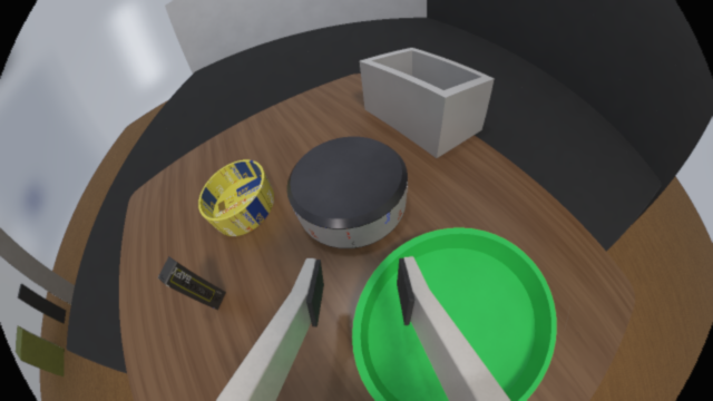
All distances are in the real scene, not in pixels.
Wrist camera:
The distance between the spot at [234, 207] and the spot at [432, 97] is 19.2 centimeters.
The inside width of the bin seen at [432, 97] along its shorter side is 6.1 centimeters.
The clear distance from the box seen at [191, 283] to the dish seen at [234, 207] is 4.5 centimeters.
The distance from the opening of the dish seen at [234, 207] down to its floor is 2.1 centimeters.
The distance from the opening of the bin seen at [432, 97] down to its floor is 5.4 centimeters.
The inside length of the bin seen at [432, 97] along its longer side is 9.7 centimeters.
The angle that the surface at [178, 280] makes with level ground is 90°.
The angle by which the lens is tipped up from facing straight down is 38°.
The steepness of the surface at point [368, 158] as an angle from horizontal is 0°.
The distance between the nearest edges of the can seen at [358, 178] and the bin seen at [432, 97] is 4.6 centimeters.
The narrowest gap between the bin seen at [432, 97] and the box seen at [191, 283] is 20.9 centimeters.
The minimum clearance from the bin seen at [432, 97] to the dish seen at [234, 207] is 13.7 centimeters.
